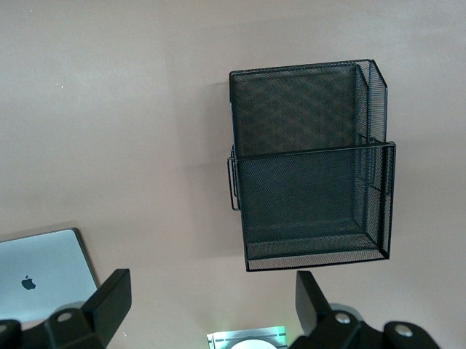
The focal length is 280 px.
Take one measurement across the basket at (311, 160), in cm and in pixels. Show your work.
Actual size ≈ 36.7 cm
Opposite edges: (303, 65), (320, 265)
Apparent size = √((320 − 303)² + (265 − 65)²) = 201 px
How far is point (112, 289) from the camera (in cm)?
12.7
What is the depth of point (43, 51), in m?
0.53
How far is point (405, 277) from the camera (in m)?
0.66
